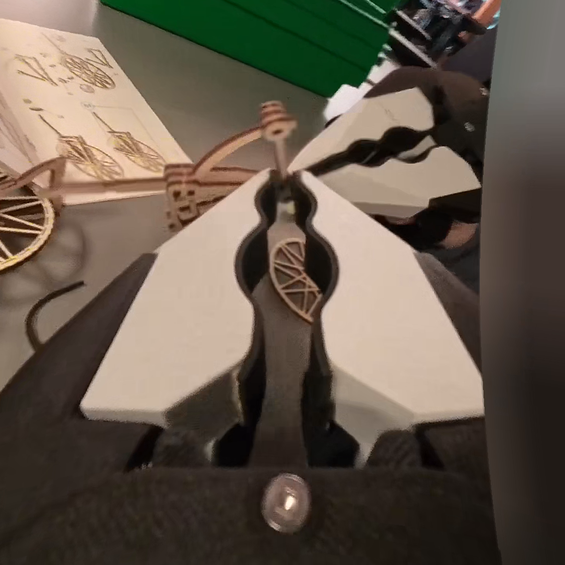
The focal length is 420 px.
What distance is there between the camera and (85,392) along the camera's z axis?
71mm

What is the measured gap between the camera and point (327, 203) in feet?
0.369

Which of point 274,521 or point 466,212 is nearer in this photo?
point 274,521

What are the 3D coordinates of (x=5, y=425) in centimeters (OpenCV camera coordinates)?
(-4.0, 2.0, 6.7)

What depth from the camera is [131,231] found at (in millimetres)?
209

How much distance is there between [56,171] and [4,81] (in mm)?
100

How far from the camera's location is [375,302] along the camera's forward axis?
3.33 inches

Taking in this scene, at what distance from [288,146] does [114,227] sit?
0.633 ft

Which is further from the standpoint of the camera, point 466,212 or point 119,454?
point 466,212

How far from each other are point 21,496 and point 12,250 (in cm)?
14.2

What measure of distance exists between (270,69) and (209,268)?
1.327 feet

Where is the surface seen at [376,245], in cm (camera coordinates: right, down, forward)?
(2.2, -1.0, 9.8)

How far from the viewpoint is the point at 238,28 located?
37.8cm

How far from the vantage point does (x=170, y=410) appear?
0.224 ft

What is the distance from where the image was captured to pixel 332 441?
0.198 meters

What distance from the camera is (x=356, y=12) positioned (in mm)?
382
